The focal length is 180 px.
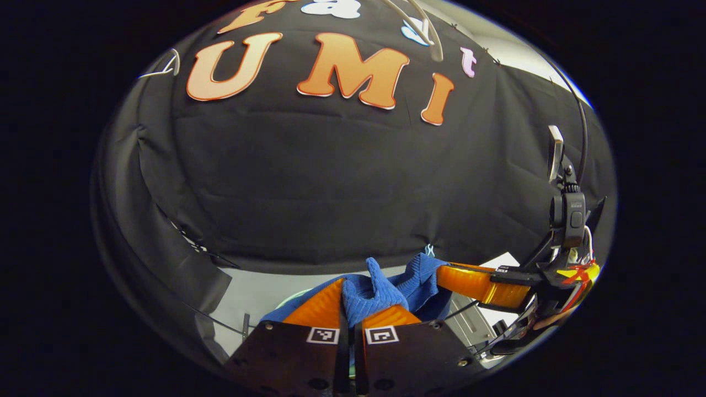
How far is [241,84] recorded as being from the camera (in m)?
0.306

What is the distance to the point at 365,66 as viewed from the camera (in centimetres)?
36.0
